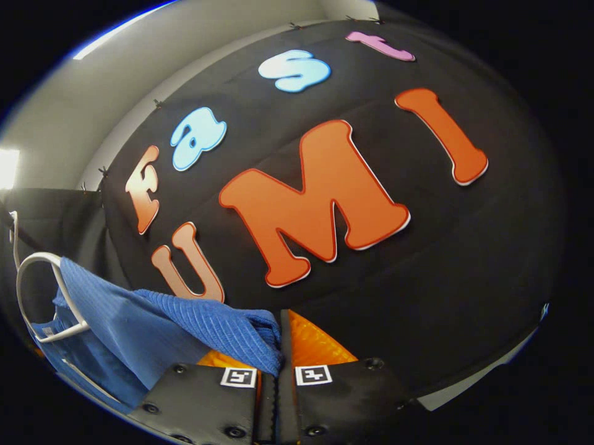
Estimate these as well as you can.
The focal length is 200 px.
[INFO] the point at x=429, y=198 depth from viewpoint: 36.3 cm
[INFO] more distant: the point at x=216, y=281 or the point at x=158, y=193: the point at x=158, y=193
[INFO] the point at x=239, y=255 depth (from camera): 49.5 cm
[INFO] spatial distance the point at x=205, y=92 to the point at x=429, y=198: 84.0 cm
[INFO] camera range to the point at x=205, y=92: 55.7 cm
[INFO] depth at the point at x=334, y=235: 42.4 cm
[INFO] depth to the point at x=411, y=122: 35.9 cm
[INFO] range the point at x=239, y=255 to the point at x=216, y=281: 12.8 cm
